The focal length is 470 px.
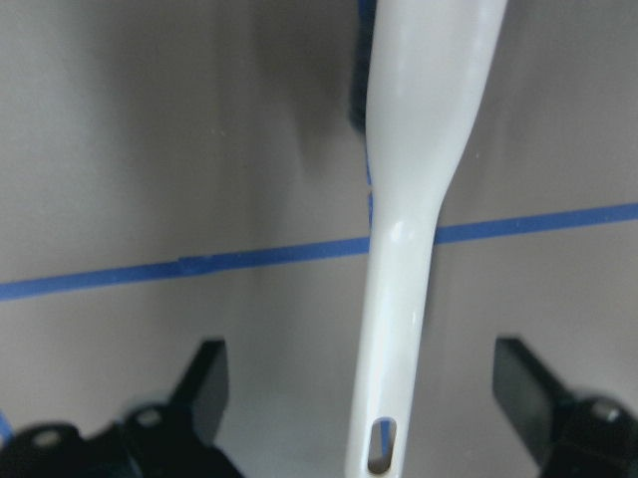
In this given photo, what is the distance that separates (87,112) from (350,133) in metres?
0.113

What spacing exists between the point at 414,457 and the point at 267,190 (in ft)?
0.732

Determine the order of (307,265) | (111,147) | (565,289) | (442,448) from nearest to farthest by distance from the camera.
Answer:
(111,147), (307,265), (565,289), (442,448)

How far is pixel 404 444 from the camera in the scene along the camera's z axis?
0.681 feet

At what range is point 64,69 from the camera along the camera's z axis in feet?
0.615

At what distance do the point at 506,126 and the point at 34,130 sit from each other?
8.20 inches

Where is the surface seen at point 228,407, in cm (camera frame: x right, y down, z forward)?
(-6.1, 10.6, 28.9)

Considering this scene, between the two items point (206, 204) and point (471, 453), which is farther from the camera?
point (471, 453)

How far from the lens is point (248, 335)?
0.262m

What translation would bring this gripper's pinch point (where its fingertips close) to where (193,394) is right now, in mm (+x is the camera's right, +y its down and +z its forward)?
(-44, 0, -44)

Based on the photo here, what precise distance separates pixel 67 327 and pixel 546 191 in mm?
259

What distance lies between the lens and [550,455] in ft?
0.270

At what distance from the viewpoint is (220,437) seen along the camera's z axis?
0.302 metres

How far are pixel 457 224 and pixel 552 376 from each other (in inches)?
4.90

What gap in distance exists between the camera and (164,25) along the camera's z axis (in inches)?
7.19

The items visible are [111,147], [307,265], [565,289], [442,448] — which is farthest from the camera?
[442,448]

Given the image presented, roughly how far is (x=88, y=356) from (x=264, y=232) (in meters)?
0.127

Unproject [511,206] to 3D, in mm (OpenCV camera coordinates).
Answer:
(93, -16, 234)

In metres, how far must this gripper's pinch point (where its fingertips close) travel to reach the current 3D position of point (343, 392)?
0.143

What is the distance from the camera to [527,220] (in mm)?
239

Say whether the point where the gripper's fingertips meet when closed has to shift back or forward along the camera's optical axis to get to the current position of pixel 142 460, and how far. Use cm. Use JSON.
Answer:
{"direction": "back", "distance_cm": 7.2}

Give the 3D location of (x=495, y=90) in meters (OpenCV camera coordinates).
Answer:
(0.074, -0.065, 0.205)

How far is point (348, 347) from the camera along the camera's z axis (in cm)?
27.2

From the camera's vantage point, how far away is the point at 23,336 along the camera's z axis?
25.1 centimetres

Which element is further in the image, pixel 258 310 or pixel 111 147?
pixel 258 310

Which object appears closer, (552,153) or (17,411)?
(552,153)

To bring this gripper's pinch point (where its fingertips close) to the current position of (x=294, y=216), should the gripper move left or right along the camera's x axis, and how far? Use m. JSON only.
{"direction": "left", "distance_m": 0.027}
